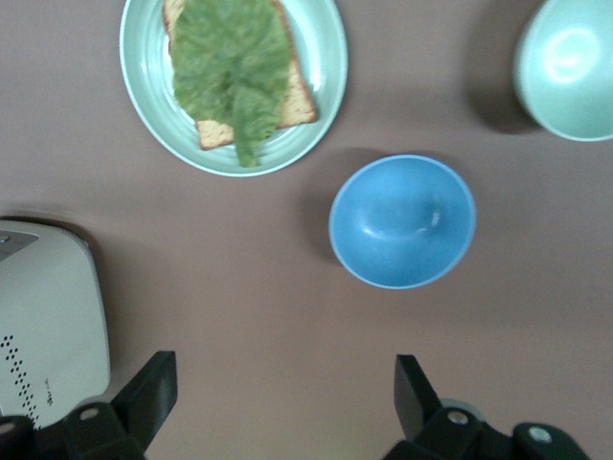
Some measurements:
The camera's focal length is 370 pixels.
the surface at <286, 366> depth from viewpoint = 49.2cm
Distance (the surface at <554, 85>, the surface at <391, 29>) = 15.7cm
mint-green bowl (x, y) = <570, 68>
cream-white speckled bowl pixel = not in the image
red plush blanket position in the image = not in this picture
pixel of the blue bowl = <402, 221>
